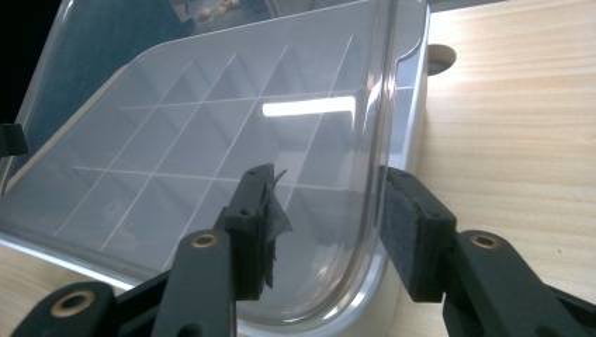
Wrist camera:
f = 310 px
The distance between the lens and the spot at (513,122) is 22.3 cm.
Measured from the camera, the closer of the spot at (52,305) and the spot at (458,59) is the spot at (52,305).
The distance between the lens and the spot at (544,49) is 25.3 cm.
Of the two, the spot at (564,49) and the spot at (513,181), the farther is the spot at (564,49).
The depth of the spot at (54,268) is 29.3 cm.
